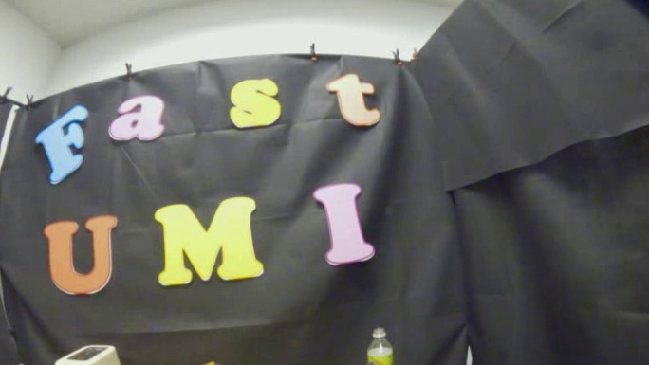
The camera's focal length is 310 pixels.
Roughly how far is the spot at (281, 319) from the spot at (85, 94) in the actual scene, in cm?

~132.8 centimeters

The spot at (525, 250) is it farther from camera than the spot at (154, 171)? (Y/N)

N.

Distance, the spot at (336, 315) to the spot at (287, 264), in cm?

Roughly 26.0 centimeters.

the depth at the spot at (442, 337), in cm?

Roughly 93.0 centimeters from the viewpoint.

How far off is the spot at (281, 319) from whoever took this picture, in cm?

88.7 centimeters, roughly.

What is the depth value of the spot at (336, 315), in cm?

93.8 centimeters from the camera.

What's the z-distance of the spot at (287, 264) from the camera, in cm?

Somewhere near 97.6 centimeters.

